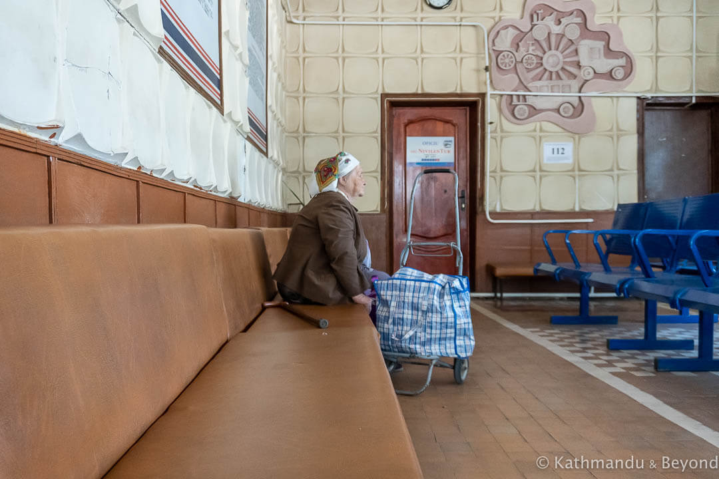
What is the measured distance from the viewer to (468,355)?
2570 mm

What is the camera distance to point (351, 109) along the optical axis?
6.09m

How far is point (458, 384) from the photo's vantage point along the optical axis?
274 centimetres

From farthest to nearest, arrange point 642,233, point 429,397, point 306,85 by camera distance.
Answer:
point 306,85, point 642,233, point 429,397

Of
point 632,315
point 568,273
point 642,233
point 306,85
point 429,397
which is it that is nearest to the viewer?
point 429,397

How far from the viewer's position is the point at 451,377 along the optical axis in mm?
2875

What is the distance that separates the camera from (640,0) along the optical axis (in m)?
6.10

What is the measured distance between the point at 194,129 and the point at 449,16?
4510 millimetres

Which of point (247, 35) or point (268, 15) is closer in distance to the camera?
point (247, 35)

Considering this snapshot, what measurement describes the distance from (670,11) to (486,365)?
17.4ft

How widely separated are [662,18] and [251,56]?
197 inches

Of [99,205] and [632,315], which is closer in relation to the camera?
[99,205]

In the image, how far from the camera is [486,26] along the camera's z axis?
6.08m

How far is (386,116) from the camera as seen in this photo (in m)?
6.10

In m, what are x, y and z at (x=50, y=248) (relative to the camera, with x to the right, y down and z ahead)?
(-0.46, 0.01, 0.79)

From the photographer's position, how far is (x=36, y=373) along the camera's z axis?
682mm

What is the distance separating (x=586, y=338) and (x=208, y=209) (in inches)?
113

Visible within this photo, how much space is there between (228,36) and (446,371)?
7.54 feet

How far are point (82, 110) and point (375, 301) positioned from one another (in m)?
1.74

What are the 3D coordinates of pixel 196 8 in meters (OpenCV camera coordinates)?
(-0.76, -1.07, 2.47)

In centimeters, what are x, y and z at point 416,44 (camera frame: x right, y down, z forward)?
(65, -222, 607)

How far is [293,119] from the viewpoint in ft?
19.9

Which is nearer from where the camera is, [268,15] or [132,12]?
[132,12]
